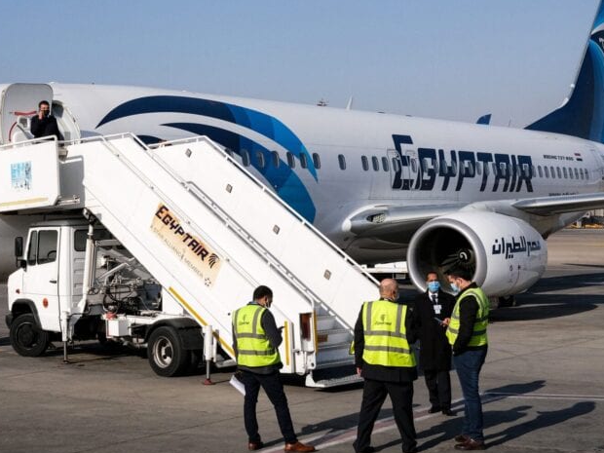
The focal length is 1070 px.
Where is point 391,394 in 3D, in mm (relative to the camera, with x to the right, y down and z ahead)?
(773, 1456, 9453)

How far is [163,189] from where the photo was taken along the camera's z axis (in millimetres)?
14381

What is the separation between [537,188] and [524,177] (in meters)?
0.84

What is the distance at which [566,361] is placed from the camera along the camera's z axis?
1516 centimetres

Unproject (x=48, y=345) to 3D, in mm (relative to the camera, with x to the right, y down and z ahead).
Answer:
(-3810, 1784, 16066)

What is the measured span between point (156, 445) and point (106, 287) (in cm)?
587

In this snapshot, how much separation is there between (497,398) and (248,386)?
12.6 ft

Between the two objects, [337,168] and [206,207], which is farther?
[337,168]

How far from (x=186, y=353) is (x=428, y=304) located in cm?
437

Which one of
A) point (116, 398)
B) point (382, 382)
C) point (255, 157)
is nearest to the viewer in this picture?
point (382, 382)

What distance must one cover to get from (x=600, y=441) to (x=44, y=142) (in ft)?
28.5

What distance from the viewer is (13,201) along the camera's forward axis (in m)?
15.4

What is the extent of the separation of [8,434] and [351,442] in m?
3.30

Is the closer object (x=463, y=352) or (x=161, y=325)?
(x=463, y=352)

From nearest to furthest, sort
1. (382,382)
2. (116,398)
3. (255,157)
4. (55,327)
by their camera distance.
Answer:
(382,382) < (116,398) < (55,327) < (255,157)

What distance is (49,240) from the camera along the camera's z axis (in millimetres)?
15541

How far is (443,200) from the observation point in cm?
2501

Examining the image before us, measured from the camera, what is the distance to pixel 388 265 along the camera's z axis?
2899 cm

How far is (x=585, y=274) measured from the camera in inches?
1384

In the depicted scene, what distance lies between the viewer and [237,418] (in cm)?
1121

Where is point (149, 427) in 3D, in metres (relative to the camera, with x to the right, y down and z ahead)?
(-1.52, 1.99, 10.70)

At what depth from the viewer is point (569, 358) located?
51.0ft

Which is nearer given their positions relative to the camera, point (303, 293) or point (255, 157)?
point (303, 293)
